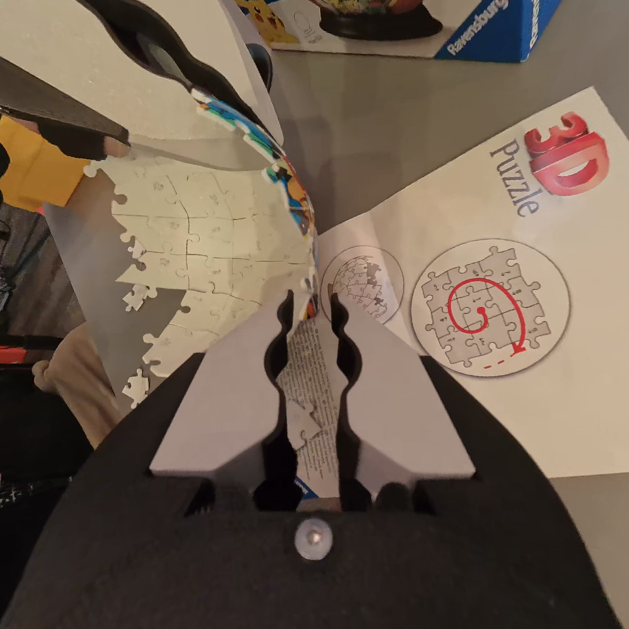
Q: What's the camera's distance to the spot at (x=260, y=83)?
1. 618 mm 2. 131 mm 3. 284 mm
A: 2.
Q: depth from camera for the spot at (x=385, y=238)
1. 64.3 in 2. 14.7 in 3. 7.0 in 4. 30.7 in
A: 3.
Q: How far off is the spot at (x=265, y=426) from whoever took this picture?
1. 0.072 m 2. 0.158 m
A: 1.
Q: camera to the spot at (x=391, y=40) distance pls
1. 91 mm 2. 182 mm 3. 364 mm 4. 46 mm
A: 2.
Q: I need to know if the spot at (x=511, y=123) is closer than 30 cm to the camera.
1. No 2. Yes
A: 2.
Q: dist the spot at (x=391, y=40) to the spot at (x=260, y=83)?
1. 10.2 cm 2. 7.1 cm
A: 1.
